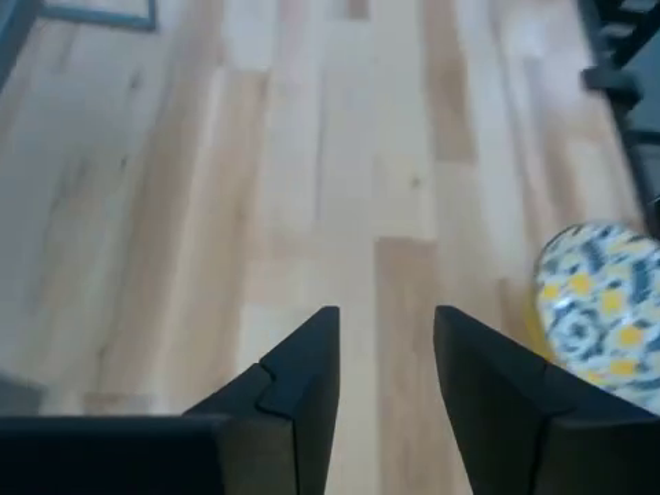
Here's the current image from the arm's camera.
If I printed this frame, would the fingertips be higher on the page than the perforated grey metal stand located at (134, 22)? no
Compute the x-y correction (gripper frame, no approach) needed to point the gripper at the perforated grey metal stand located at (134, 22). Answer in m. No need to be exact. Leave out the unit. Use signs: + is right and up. (-0.19, 0.11)
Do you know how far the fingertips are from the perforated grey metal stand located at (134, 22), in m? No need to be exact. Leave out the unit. 0.39
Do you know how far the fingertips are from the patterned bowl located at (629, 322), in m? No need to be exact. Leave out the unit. 0.27
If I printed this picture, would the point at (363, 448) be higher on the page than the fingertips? no
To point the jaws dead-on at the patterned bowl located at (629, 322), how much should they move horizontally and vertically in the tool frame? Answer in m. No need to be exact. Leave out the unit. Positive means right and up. (0.18, -0.10)
